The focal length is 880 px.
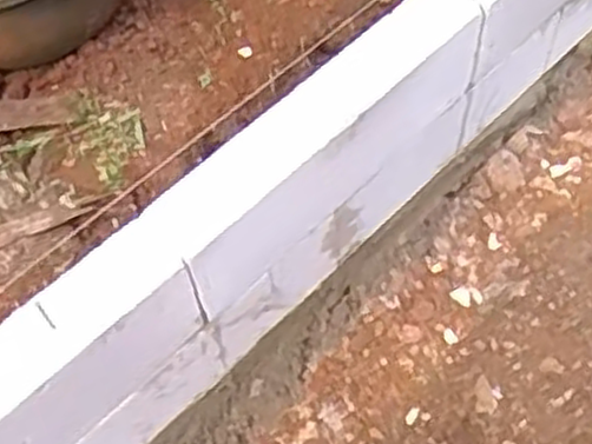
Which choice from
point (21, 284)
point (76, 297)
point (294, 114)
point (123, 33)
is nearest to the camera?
point (76, 297)

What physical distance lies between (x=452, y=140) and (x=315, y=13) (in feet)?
1.389

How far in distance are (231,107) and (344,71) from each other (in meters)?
0.441

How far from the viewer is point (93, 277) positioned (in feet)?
3.616

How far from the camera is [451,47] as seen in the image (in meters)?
1.294

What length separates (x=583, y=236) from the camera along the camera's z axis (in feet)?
5.272

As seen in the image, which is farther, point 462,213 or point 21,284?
point 462,213

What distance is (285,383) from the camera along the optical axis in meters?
1.521

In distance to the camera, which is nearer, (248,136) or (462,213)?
(248,136)

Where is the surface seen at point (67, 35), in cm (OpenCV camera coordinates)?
(-40.6, -33.2, 156.7)

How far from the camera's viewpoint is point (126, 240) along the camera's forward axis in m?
1.132

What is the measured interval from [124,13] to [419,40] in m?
0.653

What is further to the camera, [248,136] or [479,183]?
[479,183]

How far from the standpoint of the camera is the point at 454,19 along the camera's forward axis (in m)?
1.289

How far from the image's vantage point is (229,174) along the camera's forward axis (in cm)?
117.3

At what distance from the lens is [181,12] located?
169.4 centimetres

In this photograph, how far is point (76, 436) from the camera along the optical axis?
1.192 metres

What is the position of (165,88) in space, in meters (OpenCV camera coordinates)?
(-0.245, -0.251, 1.657)

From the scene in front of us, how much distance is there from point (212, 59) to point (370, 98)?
538mm

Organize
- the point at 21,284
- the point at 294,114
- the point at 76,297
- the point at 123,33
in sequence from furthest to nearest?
the point at 123,33, the point at 21,284, the point at 294,114, the point at 76,297

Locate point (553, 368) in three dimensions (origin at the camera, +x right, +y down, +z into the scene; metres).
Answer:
(0.432, 0.245, 1.489)

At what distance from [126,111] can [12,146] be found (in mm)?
209

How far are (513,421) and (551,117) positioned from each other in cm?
63.3
